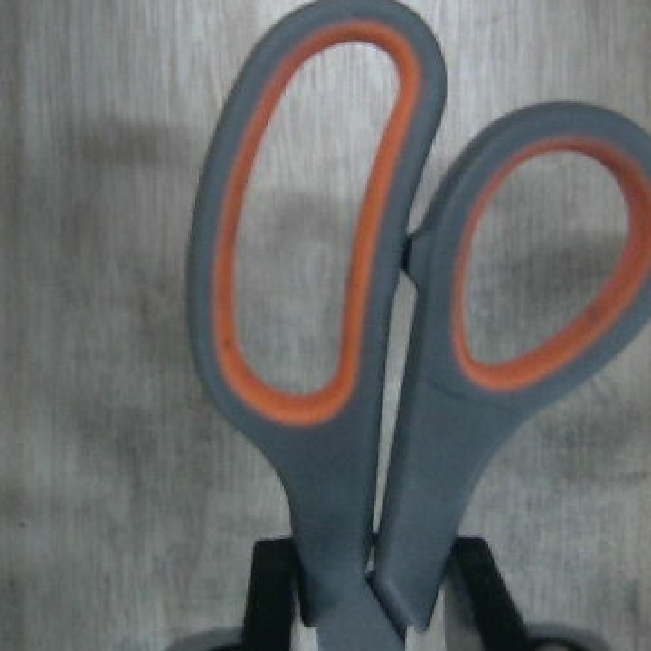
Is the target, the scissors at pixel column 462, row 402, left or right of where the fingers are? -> right
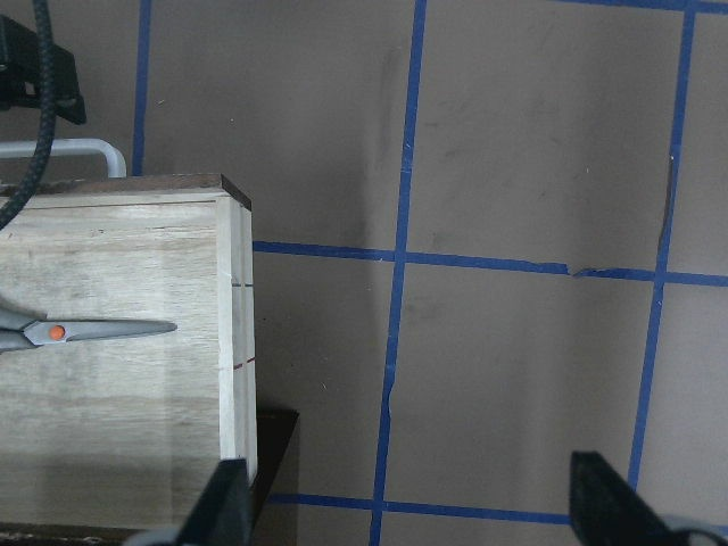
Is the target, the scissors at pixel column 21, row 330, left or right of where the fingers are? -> left
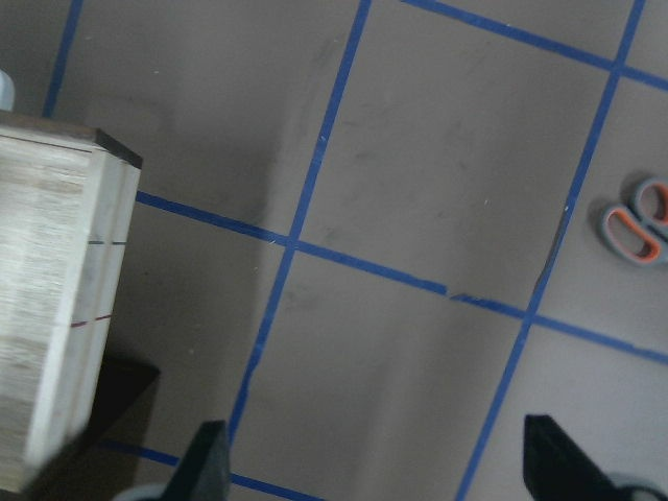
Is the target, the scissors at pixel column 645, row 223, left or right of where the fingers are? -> right
